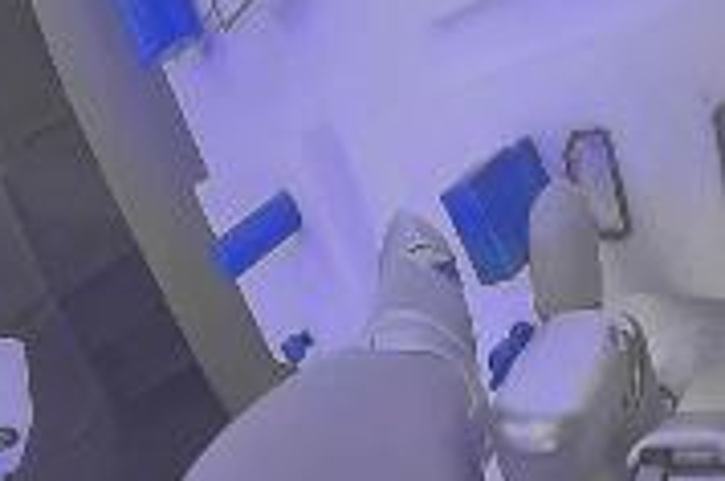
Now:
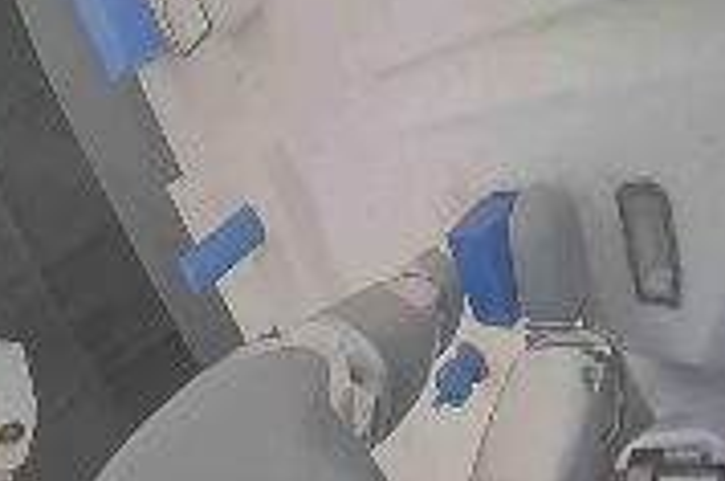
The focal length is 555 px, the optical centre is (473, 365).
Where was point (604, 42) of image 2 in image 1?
out of view
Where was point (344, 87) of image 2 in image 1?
[401, 46]
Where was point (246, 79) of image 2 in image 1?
[289, 55]
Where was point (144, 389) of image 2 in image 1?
[159, 421]
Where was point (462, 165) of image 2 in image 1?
[535, 111]
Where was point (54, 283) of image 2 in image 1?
[71, 310]
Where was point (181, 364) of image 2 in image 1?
[197, 398]
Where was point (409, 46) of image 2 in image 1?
out of view
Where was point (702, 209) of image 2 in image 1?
out of view
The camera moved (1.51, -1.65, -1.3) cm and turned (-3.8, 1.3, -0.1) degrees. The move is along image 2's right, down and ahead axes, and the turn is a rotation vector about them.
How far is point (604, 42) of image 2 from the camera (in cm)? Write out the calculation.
Match in image 1: out of view, so can't triangulate
Depth by eye ≈ 9.8 cm
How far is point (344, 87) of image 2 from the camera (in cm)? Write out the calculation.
Match in image 1: (401, 46)
Lens distortion: too large to triangulate
Depth by eye ≈ 15.8 cm
